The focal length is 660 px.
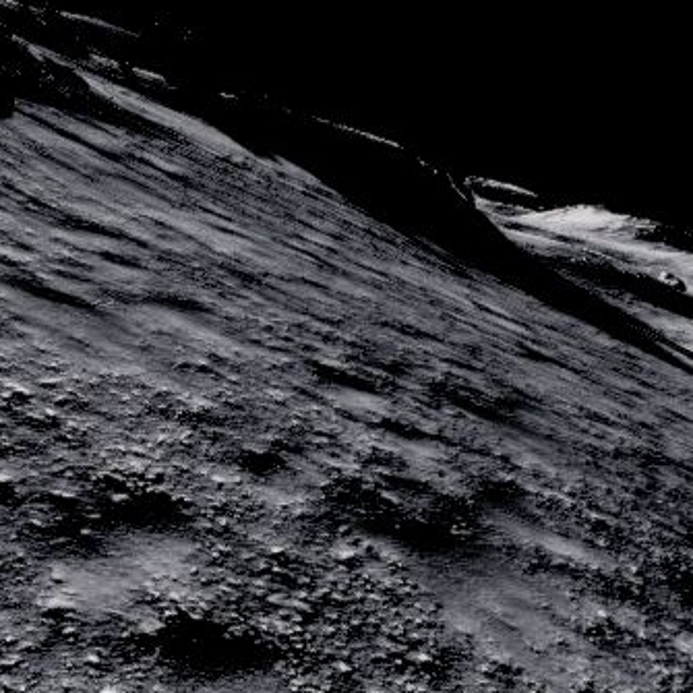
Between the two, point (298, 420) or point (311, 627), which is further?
point (298, 420)

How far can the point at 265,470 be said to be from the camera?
5360mm

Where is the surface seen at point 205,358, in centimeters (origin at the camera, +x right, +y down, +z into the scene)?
(-145, 10, 677)

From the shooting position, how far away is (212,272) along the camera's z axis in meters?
9.64

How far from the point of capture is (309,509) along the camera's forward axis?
16.9ft

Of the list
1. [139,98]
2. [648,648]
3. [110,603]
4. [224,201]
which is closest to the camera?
[110,603]

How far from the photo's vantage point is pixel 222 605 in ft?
12.7

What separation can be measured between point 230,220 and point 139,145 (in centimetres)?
511

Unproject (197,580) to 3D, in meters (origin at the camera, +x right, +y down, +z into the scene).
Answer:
(-0.86, 1.32, 3.94)

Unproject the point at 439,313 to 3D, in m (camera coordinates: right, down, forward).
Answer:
(2.00, -0.77, 14.47)

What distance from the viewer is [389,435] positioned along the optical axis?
714 cm

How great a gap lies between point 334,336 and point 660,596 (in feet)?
16.1

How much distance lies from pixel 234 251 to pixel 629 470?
709 cm

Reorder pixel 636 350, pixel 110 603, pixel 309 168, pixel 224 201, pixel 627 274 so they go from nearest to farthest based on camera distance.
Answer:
pixel 110 603 → pixel 224 201 → pixel 636 350 → pixel 309 168 → pixel 627 274

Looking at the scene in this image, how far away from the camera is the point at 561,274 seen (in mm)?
48678

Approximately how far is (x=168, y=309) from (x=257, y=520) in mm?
3552

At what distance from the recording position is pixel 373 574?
479cm

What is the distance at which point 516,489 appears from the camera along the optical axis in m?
7.38

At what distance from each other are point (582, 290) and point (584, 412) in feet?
109

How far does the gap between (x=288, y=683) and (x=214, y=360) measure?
374 centimetres

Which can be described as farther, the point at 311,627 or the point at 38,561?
the point at 311,627

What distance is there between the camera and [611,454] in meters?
10.4

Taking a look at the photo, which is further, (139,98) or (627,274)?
(627,274)
